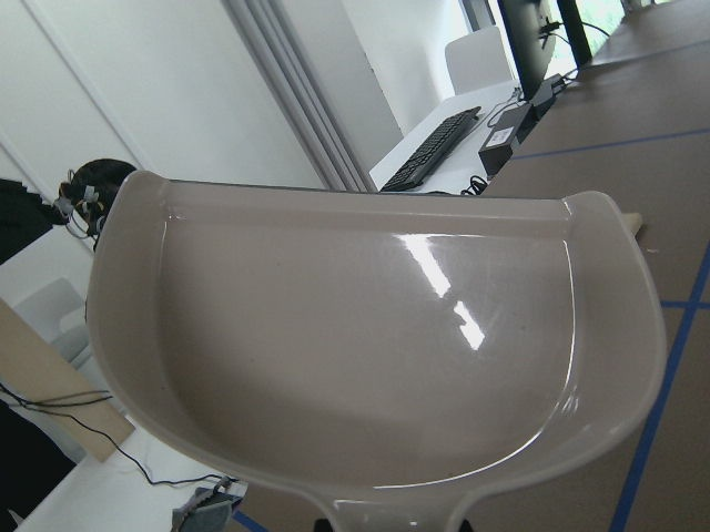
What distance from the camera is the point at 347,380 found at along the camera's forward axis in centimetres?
22.3

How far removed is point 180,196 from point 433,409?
15.7 centimetres

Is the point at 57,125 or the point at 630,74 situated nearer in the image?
the point at 630,74

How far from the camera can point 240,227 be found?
252mm

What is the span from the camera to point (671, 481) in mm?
402

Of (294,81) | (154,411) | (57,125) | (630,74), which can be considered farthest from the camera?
(57,125)

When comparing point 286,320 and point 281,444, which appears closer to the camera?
point 281,444

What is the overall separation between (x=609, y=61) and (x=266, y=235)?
3.953ft

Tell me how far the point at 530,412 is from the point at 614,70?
3.753 feet

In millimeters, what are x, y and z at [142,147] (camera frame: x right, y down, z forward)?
(-1000, -569, 2422)

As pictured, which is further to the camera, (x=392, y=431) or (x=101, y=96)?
(x=101, y=96)

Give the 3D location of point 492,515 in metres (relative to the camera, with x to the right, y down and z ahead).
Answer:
(0.120, 0.217, 0.453)

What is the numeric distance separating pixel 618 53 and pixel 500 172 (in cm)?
49.3

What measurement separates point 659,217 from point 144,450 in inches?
38.86

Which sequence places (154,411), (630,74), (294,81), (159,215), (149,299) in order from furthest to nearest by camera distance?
(630,74) > (294,81) > (159,215) > (149,299) > (154,411)

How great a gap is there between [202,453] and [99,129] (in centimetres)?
250.4

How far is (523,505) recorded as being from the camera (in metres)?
0.447

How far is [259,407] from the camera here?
0.215m

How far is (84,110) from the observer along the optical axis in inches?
88.79

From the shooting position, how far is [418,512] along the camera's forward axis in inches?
5.42

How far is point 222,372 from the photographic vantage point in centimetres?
22.2

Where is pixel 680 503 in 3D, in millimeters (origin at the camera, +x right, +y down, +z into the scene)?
(245, 177, 386)

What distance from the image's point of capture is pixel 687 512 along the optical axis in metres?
0.379
